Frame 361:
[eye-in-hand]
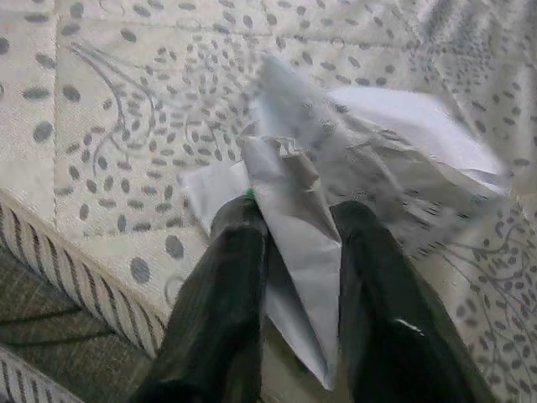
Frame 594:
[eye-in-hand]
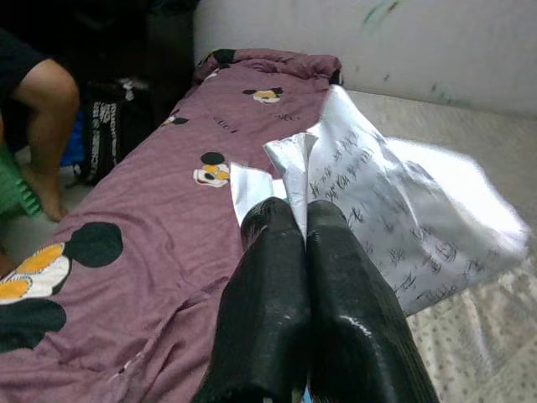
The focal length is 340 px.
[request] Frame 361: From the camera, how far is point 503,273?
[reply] Somewhere near 5.6 inches.
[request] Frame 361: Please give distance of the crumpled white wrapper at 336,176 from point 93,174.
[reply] approx 3.1 inches
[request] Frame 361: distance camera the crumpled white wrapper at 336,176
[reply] Estimated at 3.9 inches.
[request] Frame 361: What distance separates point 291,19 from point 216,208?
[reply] My estimate is 4.9 inches.
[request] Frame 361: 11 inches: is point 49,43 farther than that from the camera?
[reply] No.
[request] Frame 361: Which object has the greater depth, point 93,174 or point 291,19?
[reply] Point 291,19 is further.
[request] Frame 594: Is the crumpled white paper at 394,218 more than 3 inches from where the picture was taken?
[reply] Yes.
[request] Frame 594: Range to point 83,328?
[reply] Somewhere near 17.0 inches.
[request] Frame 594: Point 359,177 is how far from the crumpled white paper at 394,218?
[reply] It comes to 0.6 inches.
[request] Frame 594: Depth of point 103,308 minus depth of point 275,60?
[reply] About -32.2 inches.
